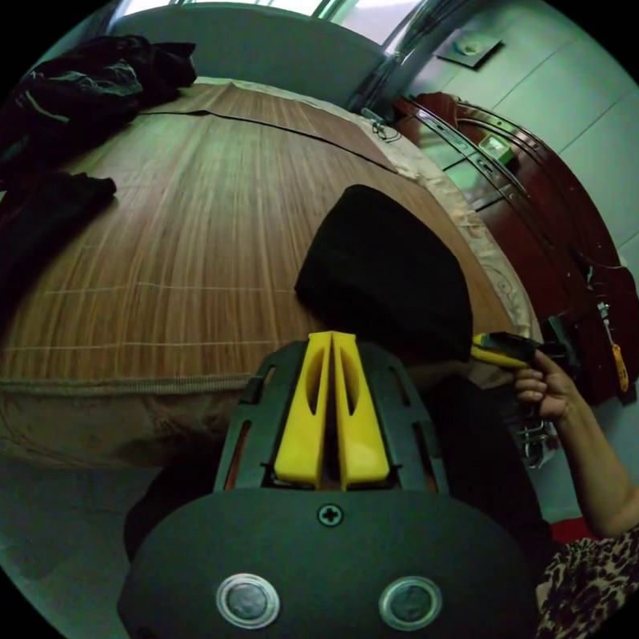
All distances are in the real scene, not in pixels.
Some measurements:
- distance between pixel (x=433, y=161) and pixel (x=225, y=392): 149 cm.
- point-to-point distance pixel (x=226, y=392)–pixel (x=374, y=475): 18 cm.
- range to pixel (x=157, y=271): 22 cm.
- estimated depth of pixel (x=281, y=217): 36 cm.
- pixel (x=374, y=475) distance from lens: 6 cm.
